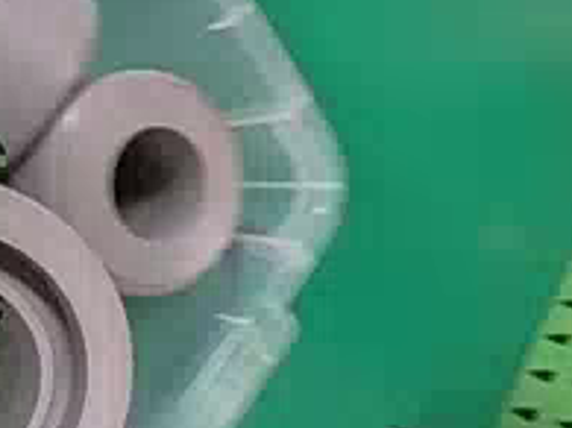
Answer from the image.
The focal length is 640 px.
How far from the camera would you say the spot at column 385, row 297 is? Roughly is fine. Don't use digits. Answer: five hundred forty-seven millimetres
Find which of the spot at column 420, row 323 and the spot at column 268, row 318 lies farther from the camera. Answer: the spot at column 420, row 323
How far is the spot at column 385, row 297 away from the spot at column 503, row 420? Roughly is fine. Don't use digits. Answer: two hundred forty-three millimetres
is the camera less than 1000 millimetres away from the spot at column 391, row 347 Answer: yes
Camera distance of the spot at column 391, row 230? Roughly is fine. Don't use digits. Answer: five hundred fifty millimetres
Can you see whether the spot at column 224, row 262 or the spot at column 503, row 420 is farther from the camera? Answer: the spot at column 503, row 420
